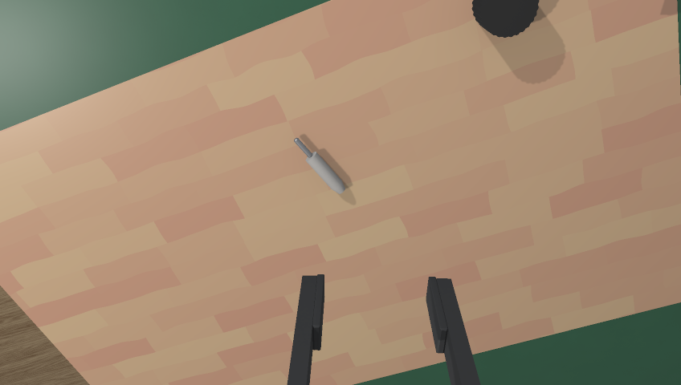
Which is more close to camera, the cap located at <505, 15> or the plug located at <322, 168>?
cap
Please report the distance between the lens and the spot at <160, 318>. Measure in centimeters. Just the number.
46.0
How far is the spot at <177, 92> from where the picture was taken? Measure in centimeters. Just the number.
35.5
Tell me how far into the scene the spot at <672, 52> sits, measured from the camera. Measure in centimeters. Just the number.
34.1
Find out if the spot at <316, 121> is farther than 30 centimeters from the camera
Yes.
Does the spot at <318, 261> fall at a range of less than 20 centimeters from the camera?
No.
